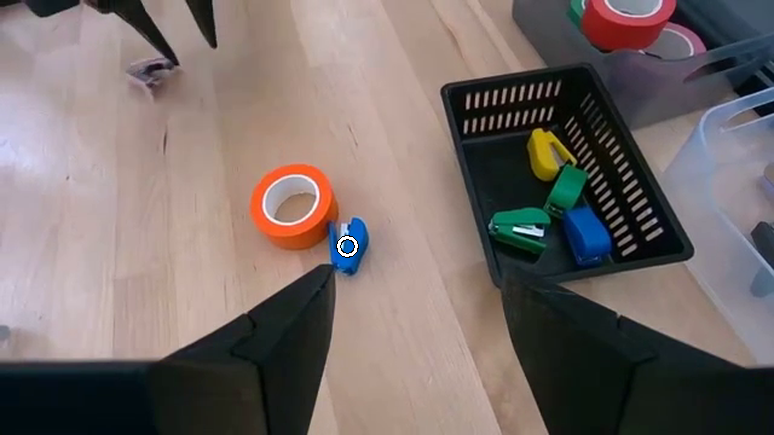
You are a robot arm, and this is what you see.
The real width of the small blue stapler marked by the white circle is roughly 2.7 centimetres.
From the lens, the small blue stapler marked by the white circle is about 27.2 centimetres away.
